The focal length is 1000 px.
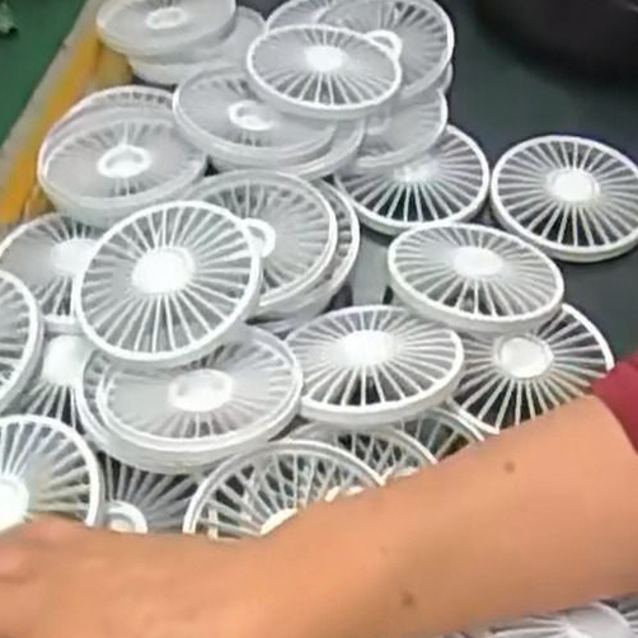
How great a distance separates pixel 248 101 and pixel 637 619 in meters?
0.32

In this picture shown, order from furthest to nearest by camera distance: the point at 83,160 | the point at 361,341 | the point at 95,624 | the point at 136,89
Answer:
the point at 136,89
the point at 83,160
the point at 361,341
the point at 95,624

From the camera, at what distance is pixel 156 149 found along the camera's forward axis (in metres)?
0.55

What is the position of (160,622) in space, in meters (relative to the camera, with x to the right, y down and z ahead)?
(-0.052, 0.098, 0.335)

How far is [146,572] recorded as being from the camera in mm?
357

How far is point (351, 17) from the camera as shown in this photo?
1.968ft

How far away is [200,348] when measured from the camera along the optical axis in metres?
0.44

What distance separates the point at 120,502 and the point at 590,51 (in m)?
0.39

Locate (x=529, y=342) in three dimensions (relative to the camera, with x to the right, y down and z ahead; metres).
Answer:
(0.101, 0.011, 0.486)

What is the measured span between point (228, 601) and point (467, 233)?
0.852 ft

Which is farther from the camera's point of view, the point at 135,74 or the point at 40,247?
the point at 135,74

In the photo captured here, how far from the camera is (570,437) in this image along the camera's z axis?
1.278ft

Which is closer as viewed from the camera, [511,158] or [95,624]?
[95,624]

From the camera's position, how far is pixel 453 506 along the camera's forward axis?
0.36 meters

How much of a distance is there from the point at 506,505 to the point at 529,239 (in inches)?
7.89

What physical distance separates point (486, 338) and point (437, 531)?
5.83 inches

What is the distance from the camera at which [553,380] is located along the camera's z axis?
0.48m

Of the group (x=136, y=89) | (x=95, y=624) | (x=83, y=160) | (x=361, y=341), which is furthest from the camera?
(x=136, y=89)

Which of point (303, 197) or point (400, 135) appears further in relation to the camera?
point (400, 135)

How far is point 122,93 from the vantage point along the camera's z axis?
23.10 inches

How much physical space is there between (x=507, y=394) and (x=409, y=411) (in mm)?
63

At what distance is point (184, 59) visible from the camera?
1.961 ft

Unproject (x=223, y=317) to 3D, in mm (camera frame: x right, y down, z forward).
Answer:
(-43, -1, 449)
